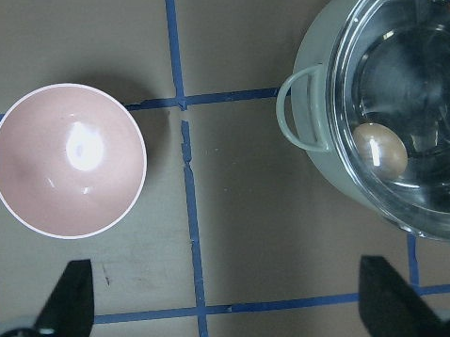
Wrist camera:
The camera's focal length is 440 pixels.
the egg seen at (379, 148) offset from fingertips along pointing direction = 24 centimeters
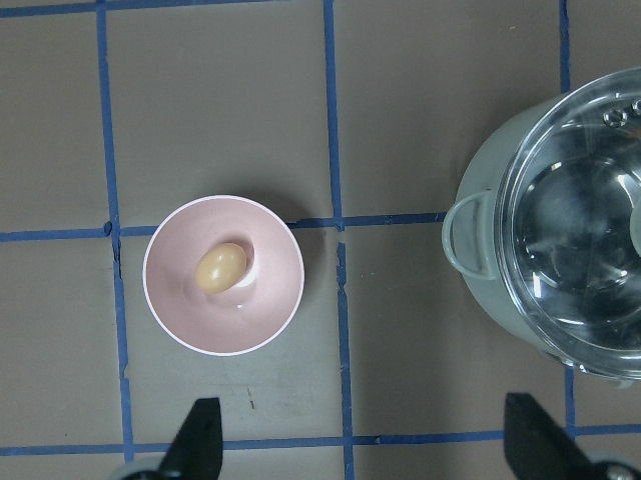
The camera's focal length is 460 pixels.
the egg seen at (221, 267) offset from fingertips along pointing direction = 30 centimeters
